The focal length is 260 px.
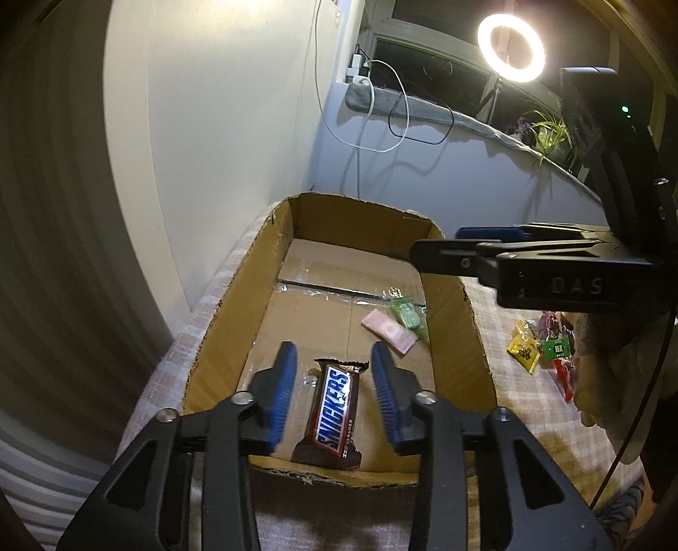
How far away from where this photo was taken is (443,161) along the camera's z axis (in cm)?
64.5

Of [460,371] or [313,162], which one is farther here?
[313,162]

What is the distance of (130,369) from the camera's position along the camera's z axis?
0.22 meters

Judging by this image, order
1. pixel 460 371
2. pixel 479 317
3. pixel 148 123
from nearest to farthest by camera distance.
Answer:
pixel 148 123 → pixel 460 371 → pixel 479 317

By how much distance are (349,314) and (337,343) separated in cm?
3.5

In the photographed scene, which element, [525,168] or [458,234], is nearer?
[458,234]

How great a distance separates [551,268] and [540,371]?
24.9cm

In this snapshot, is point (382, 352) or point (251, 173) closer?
point (382, 352)

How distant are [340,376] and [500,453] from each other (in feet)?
0.41

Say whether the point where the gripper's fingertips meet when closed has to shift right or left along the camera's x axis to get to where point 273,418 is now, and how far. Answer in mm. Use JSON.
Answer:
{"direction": "left", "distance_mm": 19}

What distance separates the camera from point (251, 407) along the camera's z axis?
0.07 metres

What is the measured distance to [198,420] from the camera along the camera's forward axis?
6.6cm

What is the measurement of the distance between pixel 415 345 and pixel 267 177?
30.7 centimetres

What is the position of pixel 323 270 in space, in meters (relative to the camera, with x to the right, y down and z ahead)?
(-0.011, -0.012, 0.272)

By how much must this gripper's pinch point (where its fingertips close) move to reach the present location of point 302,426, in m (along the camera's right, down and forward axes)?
(-0.021, 0.063, 0.026)

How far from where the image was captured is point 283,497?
0.392 ft

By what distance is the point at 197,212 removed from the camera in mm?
207

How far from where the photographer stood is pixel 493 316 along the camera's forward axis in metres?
0.27

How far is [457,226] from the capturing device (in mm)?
767

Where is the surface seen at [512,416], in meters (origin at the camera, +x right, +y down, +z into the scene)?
(0.057, 0.043, 0.060)

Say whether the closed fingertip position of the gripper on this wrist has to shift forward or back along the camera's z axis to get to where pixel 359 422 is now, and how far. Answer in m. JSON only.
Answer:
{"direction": "forward", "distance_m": 0.033}

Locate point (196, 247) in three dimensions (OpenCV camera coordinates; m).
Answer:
(-0.129, -0.032, 0.219)

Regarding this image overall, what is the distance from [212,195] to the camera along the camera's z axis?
0.730ft

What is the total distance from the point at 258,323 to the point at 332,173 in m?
0.64

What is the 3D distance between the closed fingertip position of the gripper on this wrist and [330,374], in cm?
4.4

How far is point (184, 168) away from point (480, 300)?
0.34 m

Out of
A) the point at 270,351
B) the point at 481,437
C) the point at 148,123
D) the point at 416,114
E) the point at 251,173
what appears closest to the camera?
the point at 481,437
